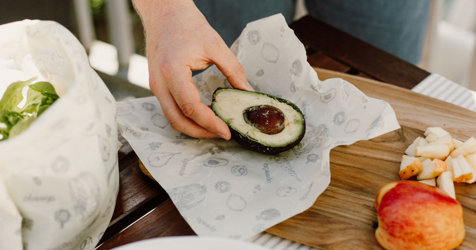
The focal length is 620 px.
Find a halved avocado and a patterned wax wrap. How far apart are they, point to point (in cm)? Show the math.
Halved avocado: pixel (260, 119), depth ≈ 67.4 cm
Patterned wax wrap: pixel (245, 174), depth ≈ 65.2 cm
Difference across the image ≈ 6.0 cm
Depth difference = 67.4 − 65.2 = 2.2 cm
Straight-line distance = √(difference across the image² + depth difference²) = √(6.0² + 2.2²) = 6.4 cm
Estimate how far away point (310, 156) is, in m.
0.670
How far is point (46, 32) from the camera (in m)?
0.564
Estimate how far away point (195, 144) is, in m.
0.697
